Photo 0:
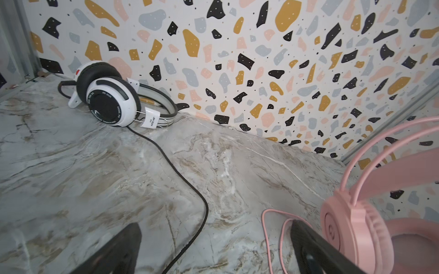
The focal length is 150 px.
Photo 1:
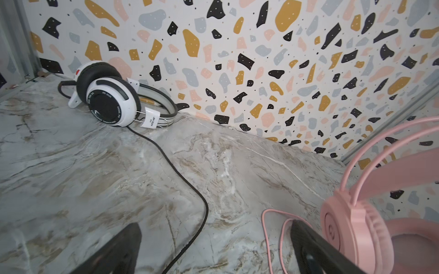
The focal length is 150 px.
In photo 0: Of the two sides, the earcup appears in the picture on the left.
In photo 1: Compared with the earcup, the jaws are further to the right in the image.
